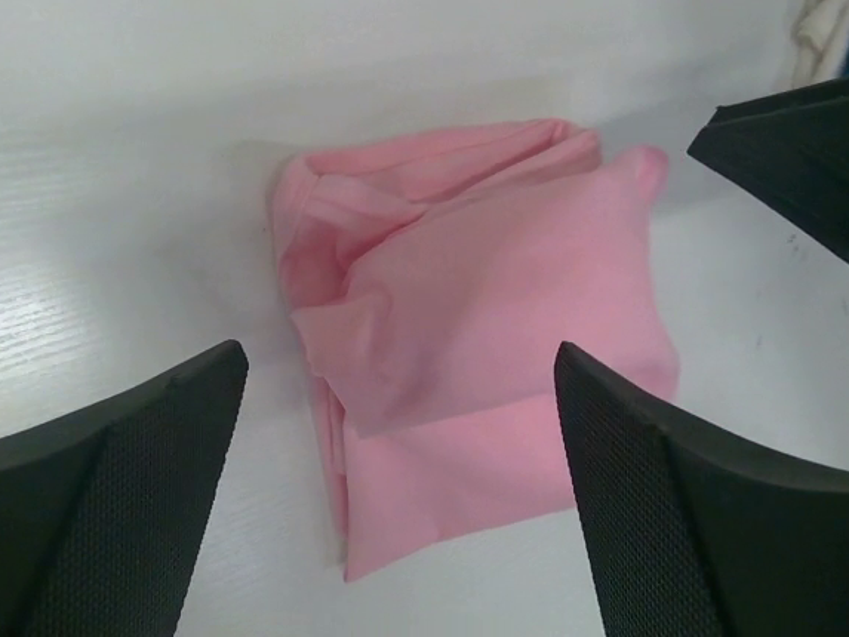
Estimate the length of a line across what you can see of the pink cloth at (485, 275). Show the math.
True size ≈ 21.1 cm
Edge pixels: (453, 129), (538, 514)
Size in the image = √((538 - 453)² + (514 - 129)²) = 394 px
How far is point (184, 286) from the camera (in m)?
0.26
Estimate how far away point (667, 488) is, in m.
0.08
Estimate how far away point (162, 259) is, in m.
0.26
